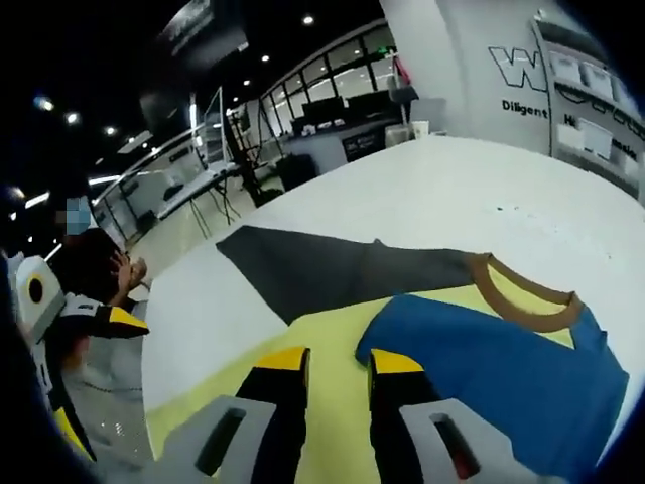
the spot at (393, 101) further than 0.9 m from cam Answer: Yes
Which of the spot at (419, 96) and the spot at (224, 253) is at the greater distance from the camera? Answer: The spot at (419, 96)
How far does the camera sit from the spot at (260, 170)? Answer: Approximately 3.85 m
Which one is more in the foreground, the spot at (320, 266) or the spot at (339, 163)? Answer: The spot at (320, 266)
